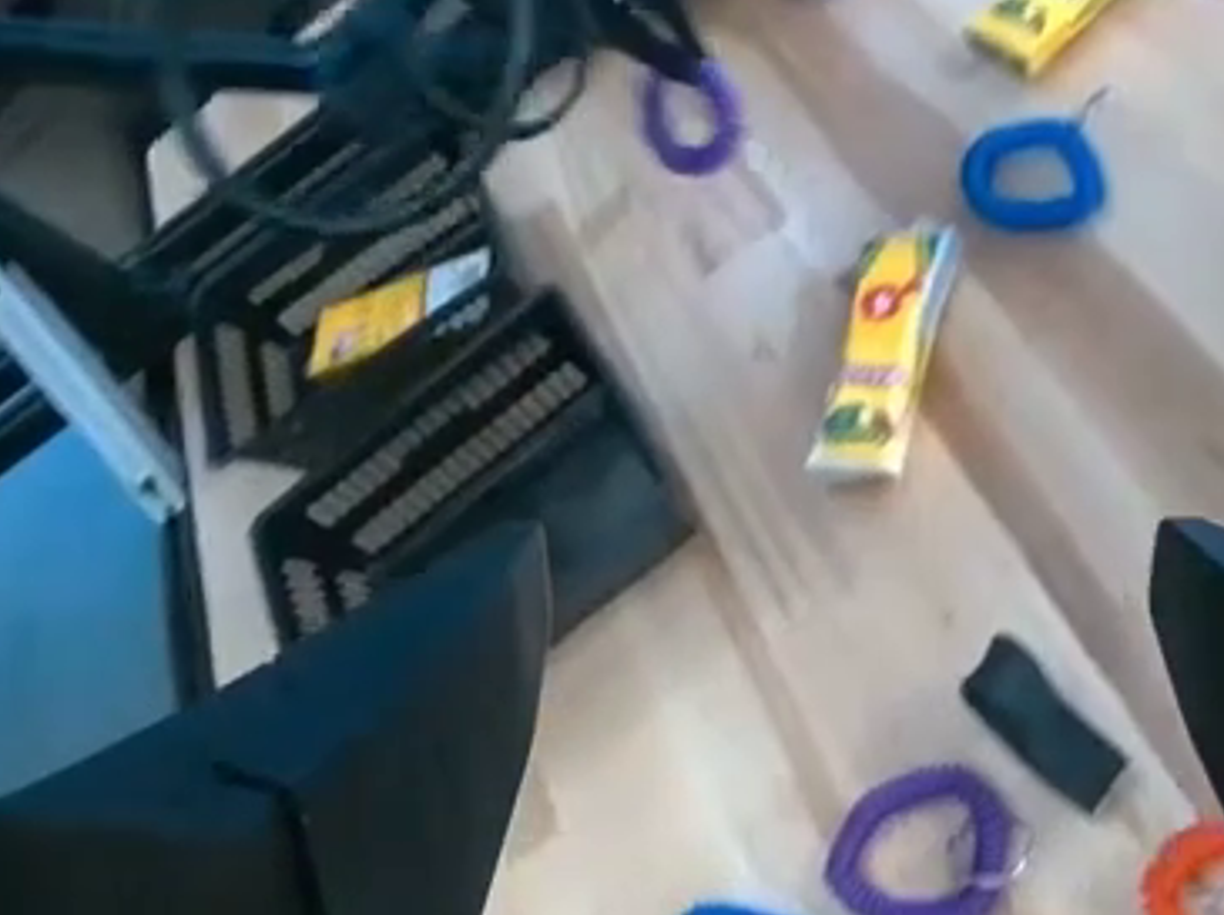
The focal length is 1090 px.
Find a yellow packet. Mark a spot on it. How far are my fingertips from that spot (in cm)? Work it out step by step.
Where the fingertips would meet: at (874, 559), depth: about 10.9 cm
Yellow packet: at (907, 266), depth: about 39.2 cm
Forward = object depth - fingertip depth = 39.2 - 10.9 = 28.3 cm
Right of the fingertips: about 3.9 cm
Down from the fingertips: about -5.7 cm
Distance = sqrt(forward^2 + right^2 + down^2) = sqrt(28.3^2 + 3.9^2 + (-5.7)^2) = 29.1 cm
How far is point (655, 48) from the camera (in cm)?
38.2
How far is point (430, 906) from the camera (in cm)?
7.7
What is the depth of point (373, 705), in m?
0.067
